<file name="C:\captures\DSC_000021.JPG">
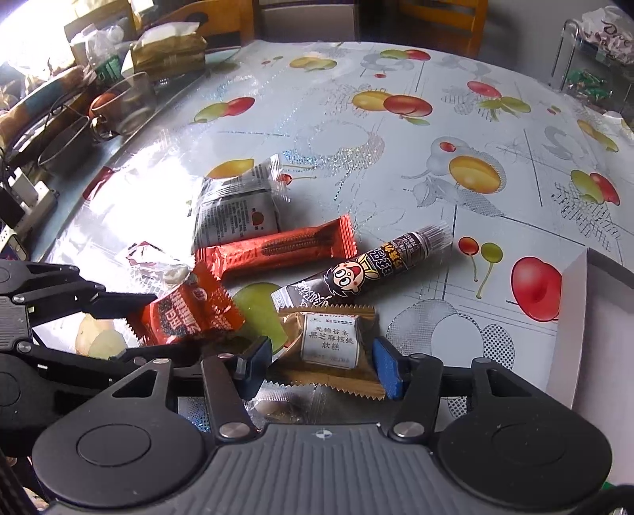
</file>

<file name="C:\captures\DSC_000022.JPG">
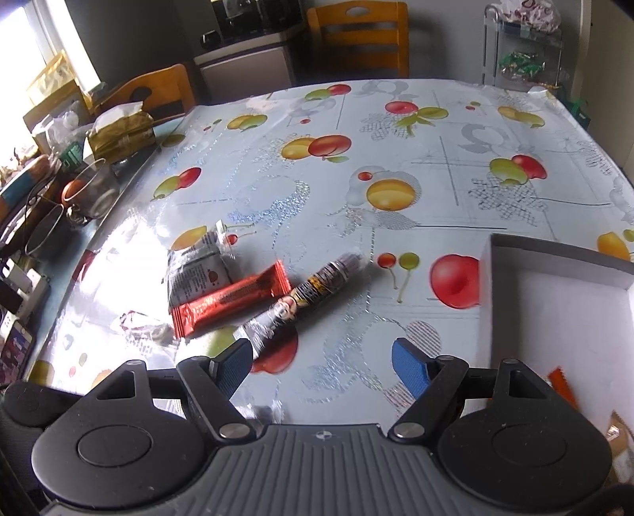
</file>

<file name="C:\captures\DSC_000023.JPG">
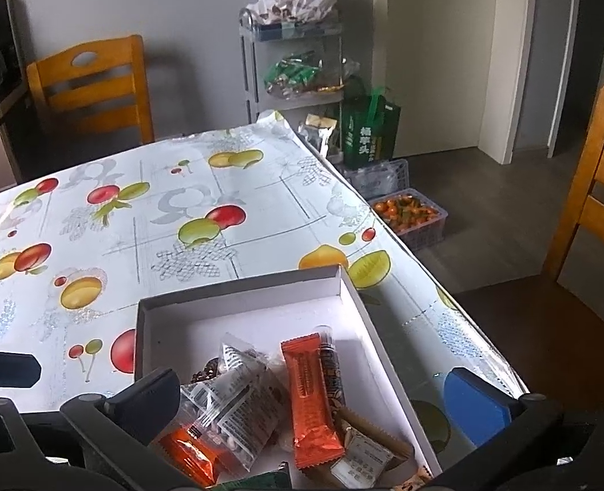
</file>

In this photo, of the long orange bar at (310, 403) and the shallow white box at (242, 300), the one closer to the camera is the long orange bar.
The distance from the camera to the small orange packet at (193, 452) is 26.6 cm.
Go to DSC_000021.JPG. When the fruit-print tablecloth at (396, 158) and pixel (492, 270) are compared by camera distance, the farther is the fruit-print tablecloth at (396, 158).
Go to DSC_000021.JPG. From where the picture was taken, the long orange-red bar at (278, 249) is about 20.6 cm away.
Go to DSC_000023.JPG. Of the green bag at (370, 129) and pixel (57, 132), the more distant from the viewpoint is the green bag at (370, 129).
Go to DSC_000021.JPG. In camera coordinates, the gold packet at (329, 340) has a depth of 13.2 cm.
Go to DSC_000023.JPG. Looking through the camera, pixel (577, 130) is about 262.0 cm away.
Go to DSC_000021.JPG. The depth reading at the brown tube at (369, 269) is 18.8 cm.
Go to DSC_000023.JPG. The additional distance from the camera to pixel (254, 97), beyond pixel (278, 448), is 123.7 cm.
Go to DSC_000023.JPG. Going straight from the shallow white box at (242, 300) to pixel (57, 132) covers 130.5 cm.
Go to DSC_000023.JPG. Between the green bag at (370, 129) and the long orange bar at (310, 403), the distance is 146.5 cm.
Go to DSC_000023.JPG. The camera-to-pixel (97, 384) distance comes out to 34.2 cm.
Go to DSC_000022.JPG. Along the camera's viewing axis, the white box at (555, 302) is 19.9 cm out.
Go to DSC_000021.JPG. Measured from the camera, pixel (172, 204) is 26.5 cm away.
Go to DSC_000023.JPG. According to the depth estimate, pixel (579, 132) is 263.3 cm from the camera.
